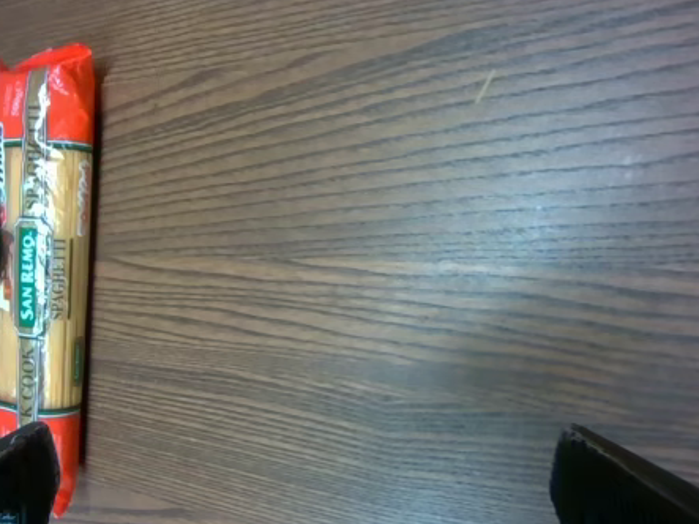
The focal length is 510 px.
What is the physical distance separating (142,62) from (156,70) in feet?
0.045

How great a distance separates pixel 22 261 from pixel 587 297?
1.099ft

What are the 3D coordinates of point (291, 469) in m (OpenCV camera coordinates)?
(-0.035, 0.122, 0.297)

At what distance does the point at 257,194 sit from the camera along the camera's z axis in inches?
12.01

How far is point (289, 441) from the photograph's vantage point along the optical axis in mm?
297

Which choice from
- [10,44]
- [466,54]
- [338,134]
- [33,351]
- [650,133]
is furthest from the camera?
[10,44]

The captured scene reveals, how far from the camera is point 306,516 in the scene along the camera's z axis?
0.963ft

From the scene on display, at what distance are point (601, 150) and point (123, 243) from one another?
11.36 inches

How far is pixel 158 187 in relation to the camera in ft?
1.081

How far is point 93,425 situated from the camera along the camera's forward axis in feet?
1.133

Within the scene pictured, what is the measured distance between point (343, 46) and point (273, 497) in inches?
10.44

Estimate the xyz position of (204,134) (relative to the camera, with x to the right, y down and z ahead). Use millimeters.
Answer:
(-93, -81, 318)

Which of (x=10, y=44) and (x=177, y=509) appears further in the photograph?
(x=10, y=44)

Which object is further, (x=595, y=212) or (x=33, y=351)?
(x=33, y=351)

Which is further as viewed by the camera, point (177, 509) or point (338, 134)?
point (177, 509)

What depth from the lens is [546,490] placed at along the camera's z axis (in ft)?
0.834

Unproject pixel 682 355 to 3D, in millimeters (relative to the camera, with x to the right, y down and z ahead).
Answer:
(145, 41, 238)

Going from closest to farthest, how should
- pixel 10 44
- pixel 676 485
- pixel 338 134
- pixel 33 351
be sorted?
pixel 676 485 < pixel 338 134 < pixel 33 351 < pixel 10 44

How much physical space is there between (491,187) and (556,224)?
0.116 ft

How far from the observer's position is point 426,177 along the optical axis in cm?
27.4

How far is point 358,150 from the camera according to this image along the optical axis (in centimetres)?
28.5

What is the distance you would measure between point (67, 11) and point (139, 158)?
135 millimetres

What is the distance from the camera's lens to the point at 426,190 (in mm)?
273
